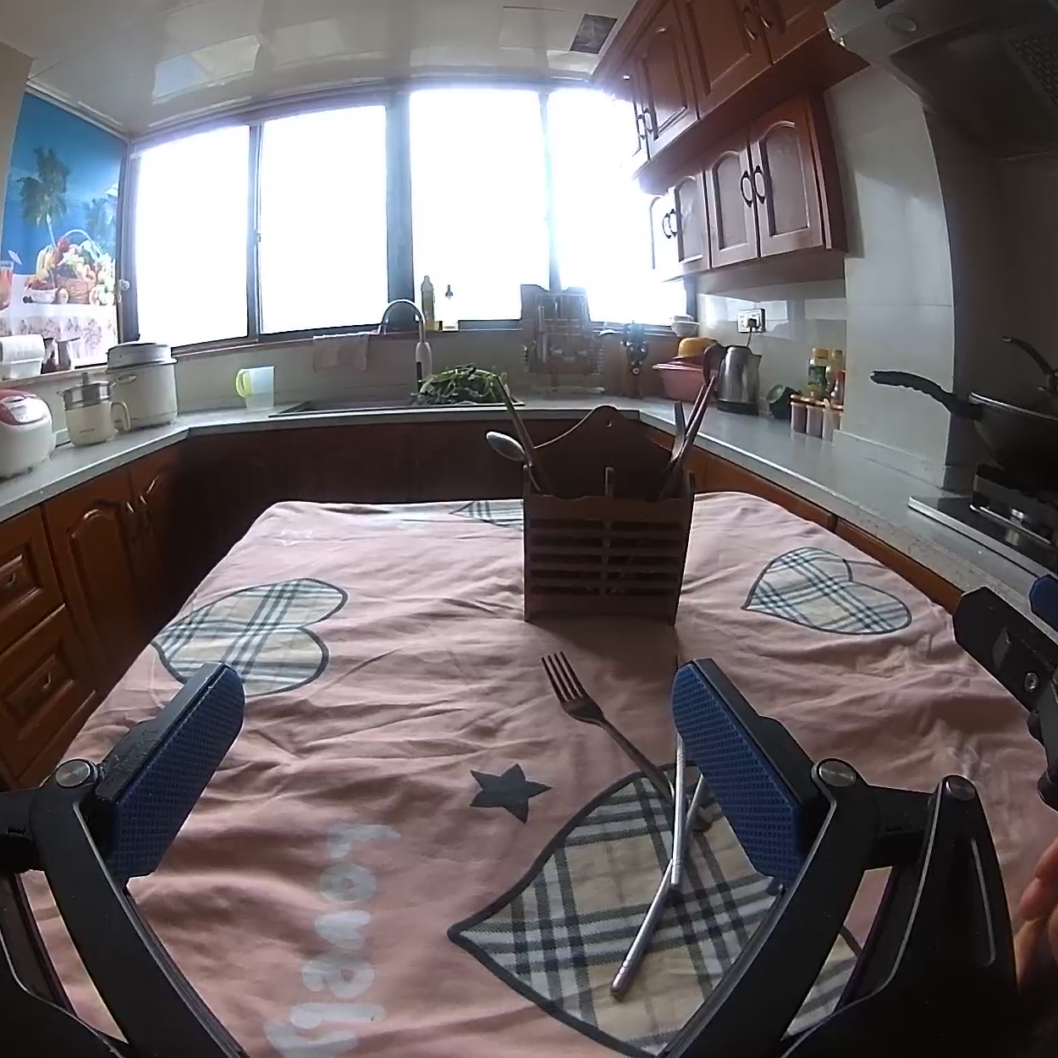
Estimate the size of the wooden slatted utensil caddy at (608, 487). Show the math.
Real size ≈ 19.0 cm
Edge pixels: (606, 614), (610, 406)
Apparent size = √((610 − 606)² + (614 − 406)²) = 208 px
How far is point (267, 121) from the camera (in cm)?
183.9
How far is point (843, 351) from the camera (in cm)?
112.8
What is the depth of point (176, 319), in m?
2.124
